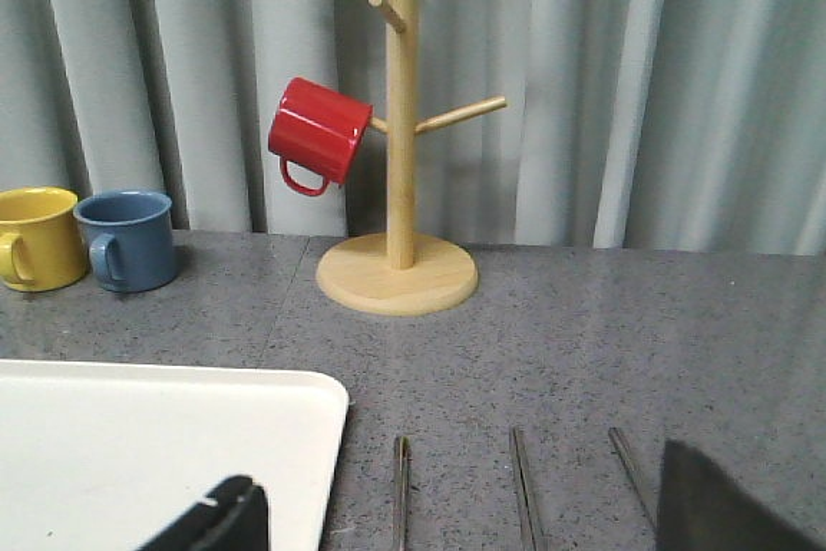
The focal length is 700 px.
How long is the blue mug @ x=125, y=225 at its longest point?
3.6 in
Give me the range from the camera to the yellow mug @ x=43, y=251.
23.3 in
Of the tray and the red mug @ x=320, y=125, which is a longer way from the camera?
The red mug
what's the real distance the blue mug @ x=125, y=225 to the tray @ x=112, y=445
8.5 in
